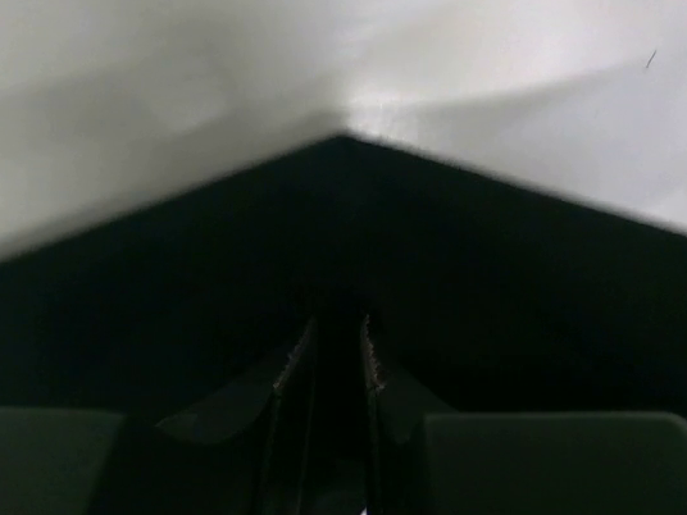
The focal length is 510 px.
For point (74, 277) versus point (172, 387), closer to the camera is point (74, 277).
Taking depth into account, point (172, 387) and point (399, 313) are 74 millimetres apart.
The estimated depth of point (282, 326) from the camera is 163 millimetres.
